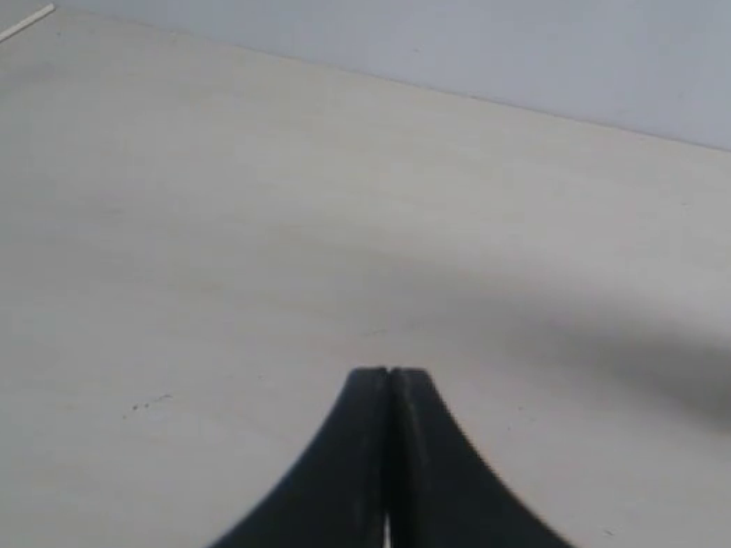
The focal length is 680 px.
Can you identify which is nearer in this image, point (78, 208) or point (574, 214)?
point (78, 208)

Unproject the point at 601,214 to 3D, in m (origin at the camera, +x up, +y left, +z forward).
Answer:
(0.046, -0.182, 0.523)

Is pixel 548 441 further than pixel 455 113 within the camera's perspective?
No

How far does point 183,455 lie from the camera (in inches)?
12.07

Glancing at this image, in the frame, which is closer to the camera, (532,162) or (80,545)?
(80,545)

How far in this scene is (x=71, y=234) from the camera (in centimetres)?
40.7

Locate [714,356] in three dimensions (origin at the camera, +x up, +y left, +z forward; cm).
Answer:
(-4.9, -21.0, 41.2)

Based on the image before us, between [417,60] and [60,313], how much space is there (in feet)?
1.360

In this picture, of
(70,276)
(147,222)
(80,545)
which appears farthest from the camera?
(147,222)

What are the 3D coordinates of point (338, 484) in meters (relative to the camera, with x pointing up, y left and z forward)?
(-0.024, 0.003, 0.081)

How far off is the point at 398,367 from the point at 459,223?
151 mm

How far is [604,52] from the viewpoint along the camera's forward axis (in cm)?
61.2

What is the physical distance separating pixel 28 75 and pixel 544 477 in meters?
0.482

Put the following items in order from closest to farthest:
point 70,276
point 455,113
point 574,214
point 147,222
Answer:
1. point 70,276
2. point 147,222
3. point 574,214
4. point 455,113

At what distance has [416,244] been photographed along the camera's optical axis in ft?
1.484

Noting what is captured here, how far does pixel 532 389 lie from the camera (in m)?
0.368

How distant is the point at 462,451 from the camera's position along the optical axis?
0.089 m

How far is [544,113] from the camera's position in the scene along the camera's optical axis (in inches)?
25.68

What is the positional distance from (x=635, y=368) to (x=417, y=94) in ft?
1.145

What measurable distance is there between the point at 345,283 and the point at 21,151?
23.9 centimetres

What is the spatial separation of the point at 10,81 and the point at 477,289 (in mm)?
391

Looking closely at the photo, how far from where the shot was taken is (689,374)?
39.7 cm

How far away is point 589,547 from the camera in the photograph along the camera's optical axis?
302 millimetres
